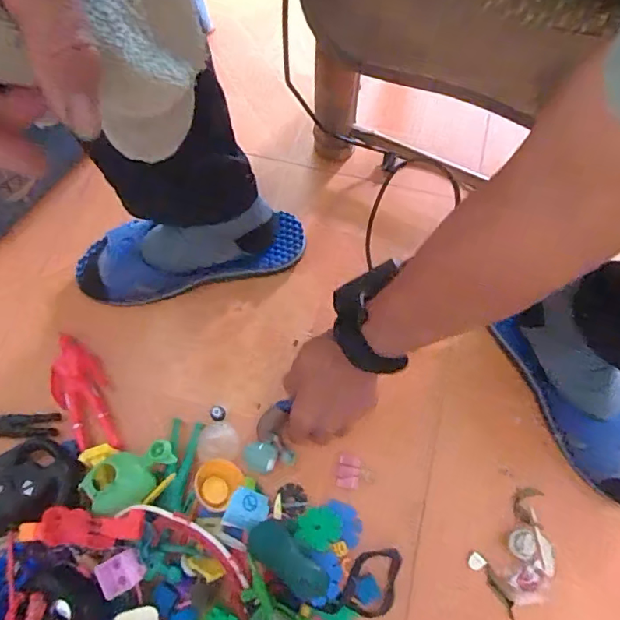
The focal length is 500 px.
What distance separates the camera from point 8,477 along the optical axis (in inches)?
19.17

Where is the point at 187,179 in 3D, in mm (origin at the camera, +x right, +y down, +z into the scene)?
(-153, -162, 618)

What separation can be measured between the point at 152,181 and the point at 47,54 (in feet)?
1.391

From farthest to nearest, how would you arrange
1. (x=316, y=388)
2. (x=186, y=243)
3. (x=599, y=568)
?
(x=186, y=243), (x=599, y=568), (x=316, y=388)

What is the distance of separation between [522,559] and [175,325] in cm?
44.2

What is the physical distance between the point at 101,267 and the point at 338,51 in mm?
348

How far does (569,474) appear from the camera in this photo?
1.706 ft

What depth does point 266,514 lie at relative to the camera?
1.609ft

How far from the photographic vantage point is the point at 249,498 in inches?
19.28

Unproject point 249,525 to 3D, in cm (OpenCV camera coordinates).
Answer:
(-5.8, 20.7, 47.8)

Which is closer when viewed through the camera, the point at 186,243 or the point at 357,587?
the point at 357,587

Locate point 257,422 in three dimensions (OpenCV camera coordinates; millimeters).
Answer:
(-57, 121, 536)

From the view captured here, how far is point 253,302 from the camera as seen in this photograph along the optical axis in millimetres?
591

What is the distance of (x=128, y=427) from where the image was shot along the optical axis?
1.738 feet

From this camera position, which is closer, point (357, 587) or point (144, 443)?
point (357, 587)

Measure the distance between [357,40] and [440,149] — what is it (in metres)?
0.270

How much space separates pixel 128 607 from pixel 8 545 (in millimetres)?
132

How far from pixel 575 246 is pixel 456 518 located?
13.62 inches

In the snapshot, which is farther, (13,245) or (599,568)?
(13,245)

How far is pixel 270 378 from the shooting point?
558 millimetres

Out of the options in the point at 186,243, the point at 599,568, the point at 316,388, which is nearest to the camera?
the point at 316,388

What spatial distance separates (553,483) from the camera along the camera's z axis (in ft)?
1.688

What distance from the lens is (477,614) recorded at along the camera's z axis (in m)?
0.472
